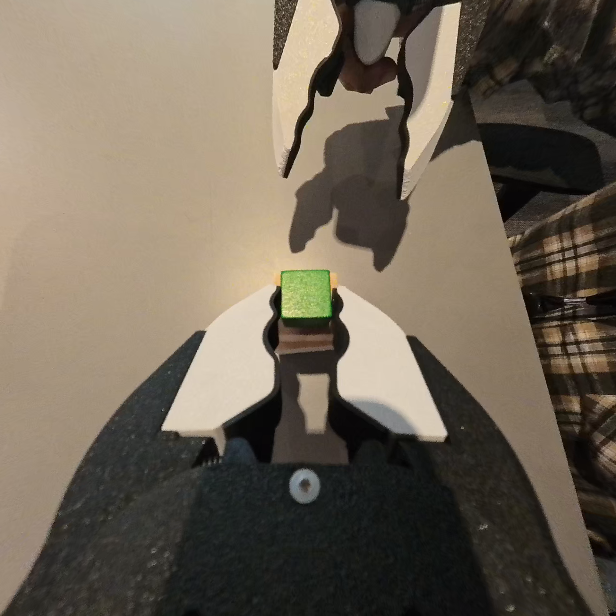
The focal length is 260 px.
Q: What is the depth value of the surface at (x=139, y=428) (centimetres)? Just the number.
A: 6.2
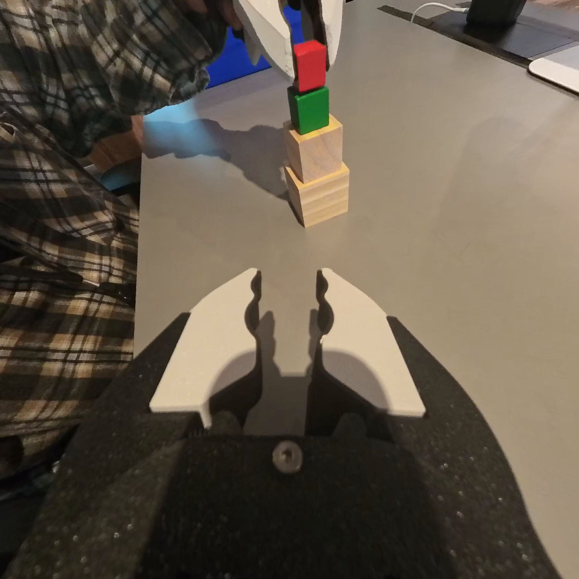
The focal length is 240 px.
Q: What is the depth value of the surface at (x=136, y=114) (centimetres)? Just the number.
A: 32.5
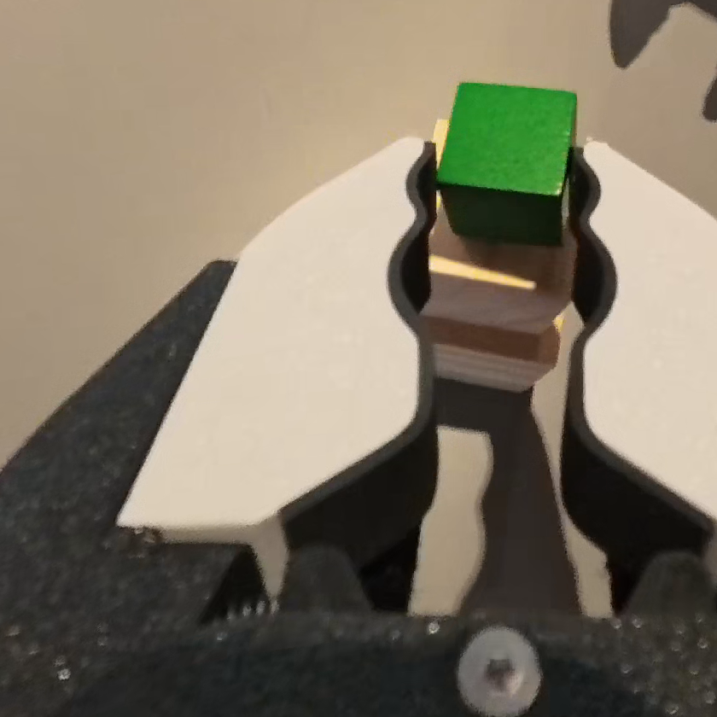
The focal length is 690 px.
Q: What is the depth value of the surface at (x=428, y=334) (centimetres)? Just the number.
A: 18.7
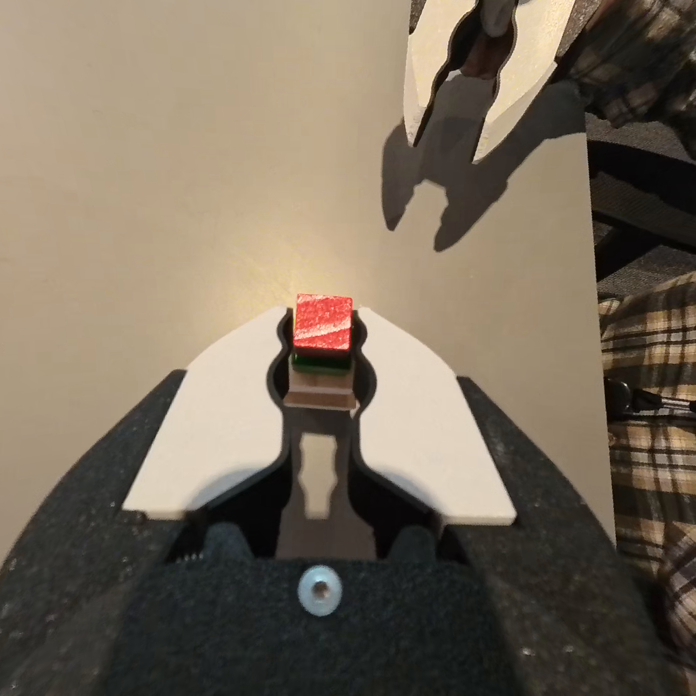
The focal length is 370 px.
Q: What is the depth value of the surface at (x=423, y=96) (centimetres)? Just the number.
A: 20.7
